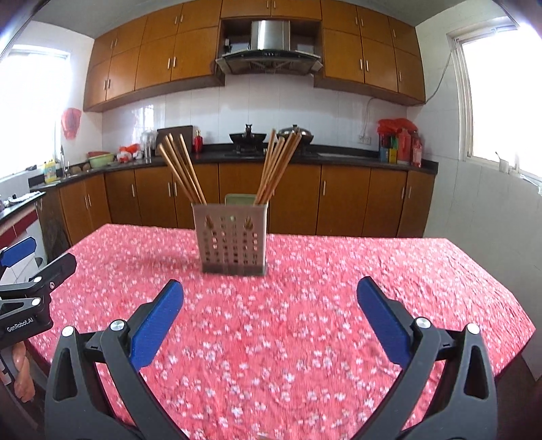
Before I do anything, I need to know how wide the perforated utensil holder at [230, 233] is. Measure in millimetres.
About 130 millimetres.

How far from the camera would you say the perforated utensil holder at [230, 233] is, in millimetres?
About 374 millimetres.

Distance of the red flowered cloth at [279, 355] from the lens, in millimetres?
About 236 millimetres.

